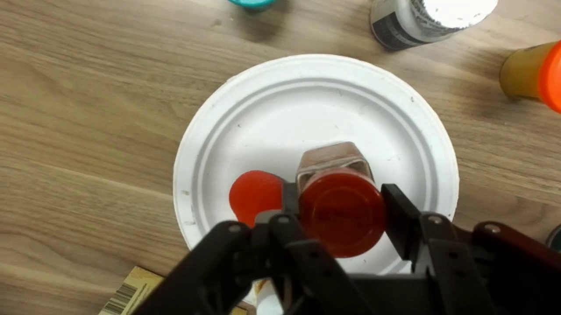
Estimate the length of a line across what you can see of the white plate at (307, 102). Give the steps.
Physical span ≈ 19.9 cm
Opposite edges: (176, 159), (444, 129)
Span in the image = √((444 − 176)² + (159 − 129)²) = 270 px
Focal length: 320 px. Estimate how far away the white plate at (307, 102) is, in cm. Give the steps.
Depth = focal length × physical span / span in the image = 320 × 19.9 / 270 = 23.6 cm
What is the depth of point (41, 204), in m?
0.276
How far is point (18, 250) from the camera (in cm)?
28.8
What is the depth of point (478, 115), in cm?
25.2
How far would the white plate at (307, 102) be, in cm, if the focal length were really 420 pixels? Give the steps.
Depth = focal length × physical span / span in the image = 420 × 19.9 / 270 = 31.0 cm
